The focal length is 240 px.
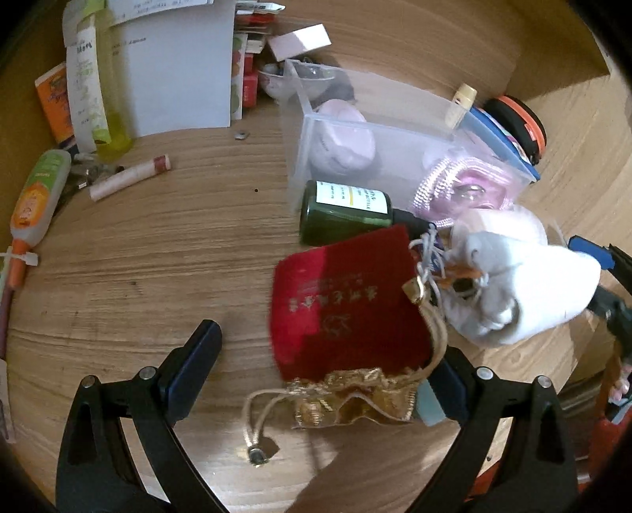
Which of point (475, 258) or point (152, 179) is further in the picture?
point (152, 179)

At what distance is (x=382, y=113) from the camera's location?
26.2 centimetres

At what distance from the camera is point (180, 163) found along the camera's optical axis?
188mm

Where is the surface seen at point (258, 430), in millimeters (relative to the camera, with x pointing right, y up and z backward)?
(-28, -86, -93)

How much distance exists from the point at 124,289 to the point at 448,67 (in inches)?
21.70

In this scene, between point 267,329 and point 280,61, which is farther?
point 280,61

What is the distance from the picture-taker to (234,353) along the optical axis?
114 mm

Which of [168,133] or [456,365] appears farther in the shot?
[168,133]

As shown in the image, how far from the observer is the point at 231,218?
162 mm

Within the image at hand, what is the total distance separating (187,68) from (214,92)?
0.141 feet

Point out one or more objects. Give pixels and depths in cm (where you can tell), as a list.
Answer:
- pink round compact [343, 135]: 12.2 cm
- dark green bottle [343, 213]: 13.0 cm
- white paper sheet [177, 75]: 16.4 cm
- red velvet pouch [347, 304]
- clear plastic bin [316, 129]
- pink lip-balm tube [130, 176]: 15.6 cm

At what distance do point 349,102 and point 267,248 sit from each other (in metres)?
0.210

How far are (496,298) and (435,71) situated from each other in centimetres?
44.3

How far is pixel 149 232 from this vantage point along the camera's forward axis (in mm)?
143

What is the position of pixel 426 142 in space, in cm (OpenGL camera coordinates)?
(7.1, 7.2, -13.2)

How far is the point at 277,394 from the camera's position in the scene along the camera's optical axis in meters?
0.106

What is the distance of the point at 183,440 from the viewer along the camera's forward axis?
8.1 centimetres

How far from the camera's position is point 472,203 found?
147 mm
